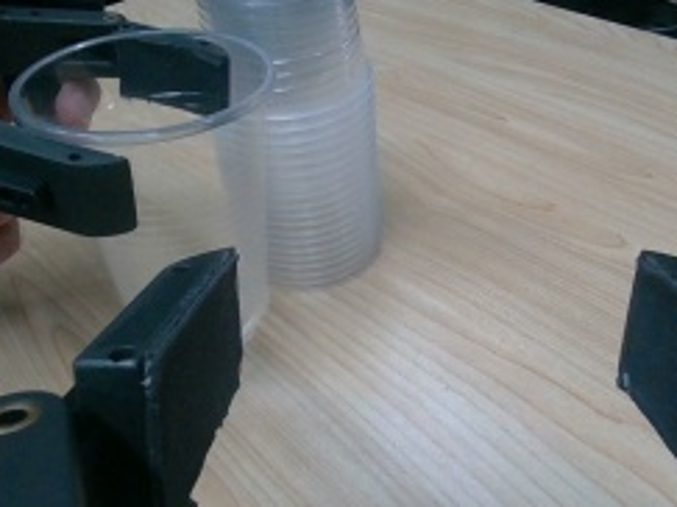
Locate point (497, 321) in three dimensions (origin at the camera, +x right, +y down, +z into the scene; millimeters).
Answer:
(70, 30, 262)

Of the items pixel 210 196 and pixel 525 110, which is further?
pixel 525 110

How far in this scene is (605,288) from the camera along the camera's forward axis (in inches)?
10.70

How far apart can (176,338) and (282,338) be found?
0.629 feet

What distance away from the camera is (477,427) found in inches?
8.81

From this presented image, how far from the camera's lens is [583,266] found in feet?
0.928

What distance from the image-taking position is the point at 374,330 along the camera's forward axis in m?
0.264

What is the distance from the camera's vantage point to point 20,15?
0.674 ft

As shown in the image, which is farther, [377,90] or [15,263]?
[377,90]

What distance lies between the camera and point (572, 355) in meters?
0.245

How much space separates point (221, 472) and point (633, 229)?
22.8cm

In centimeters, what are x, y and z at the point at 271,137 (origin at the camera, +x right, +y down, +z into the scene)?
(-2.6, -4.5, 24.0)

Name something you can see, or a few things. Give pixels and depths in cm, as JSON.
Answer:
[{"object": "cup", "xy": [165, 182], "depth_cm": 16.7}]

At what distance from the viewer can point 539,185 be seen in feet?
1.097

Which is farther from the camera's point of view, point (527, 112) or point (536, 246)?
point (527, 112)

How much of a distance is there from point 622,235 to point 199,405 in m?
0.271

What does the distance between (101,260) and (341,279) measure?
12.4 centimetres

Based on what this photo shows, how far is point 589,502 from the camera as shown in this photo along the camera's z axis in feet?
0.652
